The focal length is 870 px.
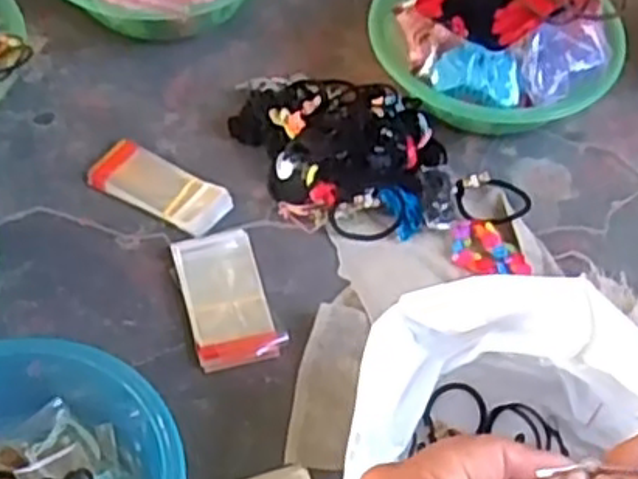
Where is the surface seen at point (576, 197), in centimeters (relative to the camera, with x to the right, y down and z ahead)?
(24.3, -3.9, 82.3)

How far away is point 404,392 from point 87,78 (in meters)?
0.495

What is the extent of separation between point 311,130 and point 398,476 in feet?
1.801

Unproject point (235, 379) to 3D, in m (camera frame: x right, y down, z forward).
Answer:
(-0.067, 0.113, 0.697)

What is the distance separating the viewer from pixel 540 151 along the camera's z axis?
2.820ft

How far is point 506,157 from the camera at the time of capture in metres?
0.855

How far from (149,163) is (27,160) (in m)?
0.118

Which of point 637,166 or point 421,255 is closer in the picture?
point 421,255

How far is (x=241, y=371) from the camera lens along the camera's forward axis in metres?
0.700

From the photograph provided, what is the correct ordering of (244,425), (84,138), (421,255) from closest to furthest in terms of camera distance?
(244,425) < (421,255) < (84,138)

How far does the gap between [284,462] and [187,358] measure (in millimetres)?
123

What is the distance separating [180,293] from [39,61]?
33.4 cm

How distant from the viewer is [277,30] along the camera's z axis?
0.947 meters

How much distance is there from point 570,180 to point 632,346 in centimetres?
31.7

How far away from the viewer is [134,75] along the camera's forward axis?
910 mm

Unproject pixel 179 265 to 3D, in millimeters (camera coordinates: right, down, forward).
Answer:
(-119, 23, 749)

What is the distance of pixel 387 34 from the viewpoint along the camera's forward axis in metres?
0.863

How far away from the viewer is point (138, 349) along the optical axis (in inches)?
28.18

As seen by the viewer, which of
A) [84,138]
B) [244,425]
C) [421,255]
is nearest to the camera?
[244,425]

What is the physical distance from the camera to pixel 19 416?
68.4 centimetres

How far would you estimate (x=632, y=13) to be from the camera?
102.6cm

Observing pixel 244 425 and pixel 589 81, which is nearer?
pixel 244 425
